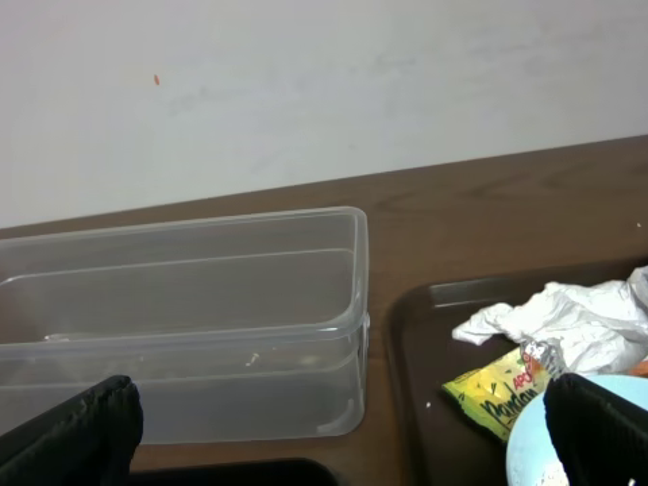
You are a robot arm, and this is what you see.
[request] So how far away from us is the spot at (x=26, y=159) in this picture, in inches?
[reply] around 23.9 in
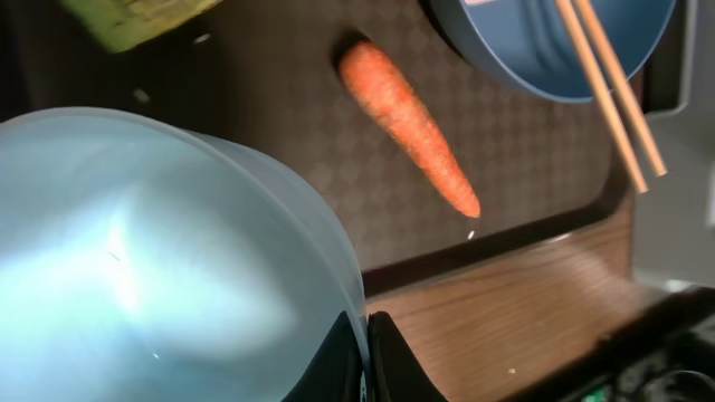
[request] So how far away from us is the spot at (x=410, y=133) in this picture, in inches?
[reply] around 7.8 in
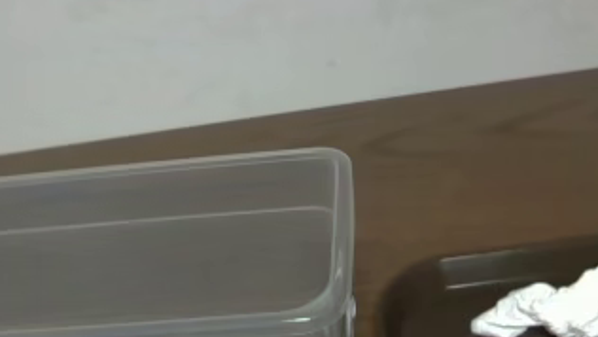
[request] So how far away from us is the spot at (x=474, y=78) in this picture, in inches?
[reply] around 24.1 in
